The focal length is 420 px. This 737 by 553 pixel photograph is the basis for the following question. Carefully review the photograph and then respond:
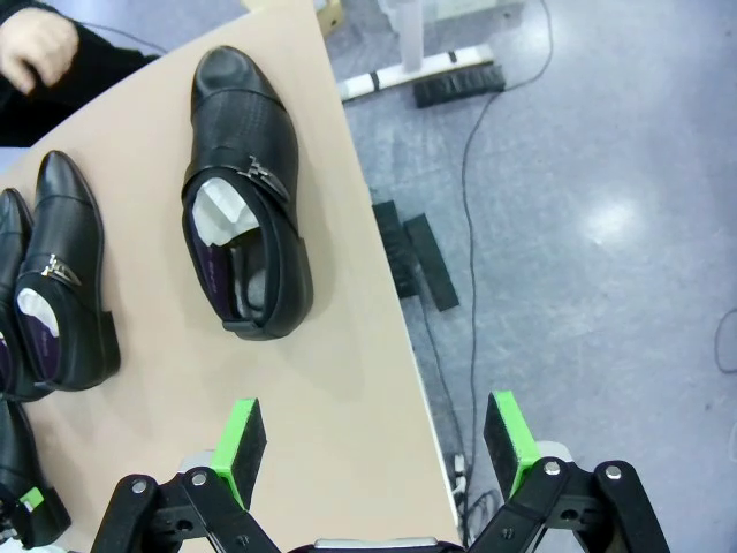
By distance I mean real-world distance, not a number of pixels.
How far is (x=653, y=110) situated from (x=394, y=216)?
96.9 cm

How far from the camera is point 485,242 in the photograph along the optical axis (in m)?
1.212

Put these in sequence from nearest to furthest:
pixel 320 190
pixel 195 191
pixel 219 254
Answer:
pixel 195 191
pixel 219 254
pixel 320 190

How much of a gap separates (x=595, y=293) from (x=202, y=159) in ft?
3.982

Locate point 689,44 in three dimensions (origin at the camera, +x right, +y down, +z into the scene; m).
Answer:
(1.194, -0.895, 1.028)

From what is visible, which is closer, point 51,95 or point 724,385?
point 51,95

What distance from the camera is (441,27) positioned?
1.172 meters

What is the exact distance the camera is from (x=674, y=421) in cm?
114.0

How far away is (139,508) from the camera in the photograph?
7.6cm

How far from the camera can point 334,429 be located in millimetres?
377

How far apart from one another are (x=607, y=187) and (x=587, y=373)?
590mm

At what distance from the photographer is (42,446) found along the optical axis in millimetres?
449

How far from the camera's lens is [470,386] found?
1.246 metres

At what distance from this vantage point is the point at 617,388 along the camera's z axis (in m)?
1.169

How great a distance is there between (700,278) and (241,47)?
146.8 cm

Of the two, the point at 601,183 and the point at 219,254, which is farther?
the point at 601,183

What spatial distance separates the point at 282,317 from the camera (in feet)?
0.985

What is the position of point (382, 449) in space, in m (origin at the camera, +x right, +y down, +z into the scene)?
(0.014, 0.155, 0.373)

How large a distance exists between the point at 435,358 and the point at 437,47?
0.987 m

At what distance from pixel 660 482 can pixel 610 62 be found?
1.501 m

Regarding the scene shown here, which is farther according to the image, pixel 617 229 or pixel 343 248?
pixel 617 229

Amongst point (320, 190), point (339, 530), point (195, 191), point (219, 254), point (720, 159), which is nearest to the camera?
point (195, 191)

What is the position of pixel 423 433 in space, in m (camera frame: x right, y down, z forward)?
(0.050, 0.136, 0.366)
